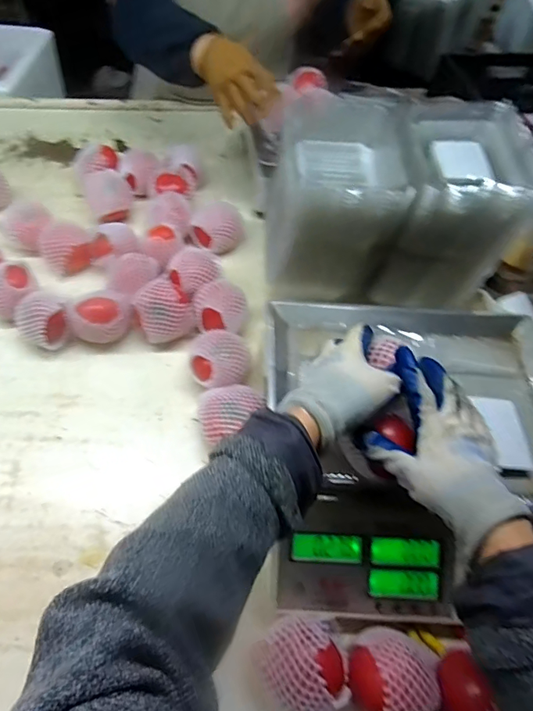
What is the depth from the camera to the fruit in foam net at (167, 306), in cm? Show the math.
Opposite edges: (149, 281), (178, 339)
Physical span parallel to the image plane ≈ 10.0 cm
Span in the image = √((178 - 149)² + (339 - 281)²) = 65 px
Focal length ≈ 440 px
Depth = focal length · physical span / span in the image = 440 · 10.0 / 65 = 67.7 cm
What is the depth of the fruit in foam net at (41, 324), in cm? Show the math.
Opposite edges: (42, 290), (42, 350)
Physical span parallel to the image plane ≈ 9.2 cm
Span in the image = 350 - 290 = 60 px
Depth = focal length · physical span / span in the image = 440 · 9.2 / 60 = 67.5 cm
